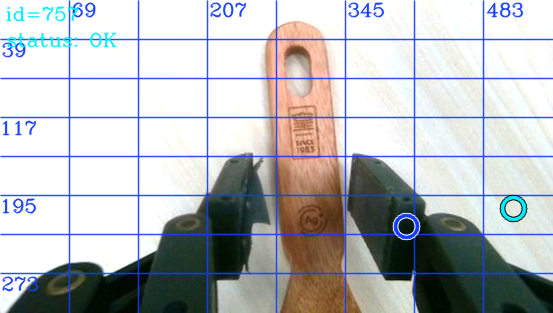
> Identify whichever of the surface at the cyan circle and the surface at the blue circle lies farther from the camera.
The surface at the cyan circle
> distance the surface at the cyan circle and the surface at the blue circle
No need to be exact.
94 mm
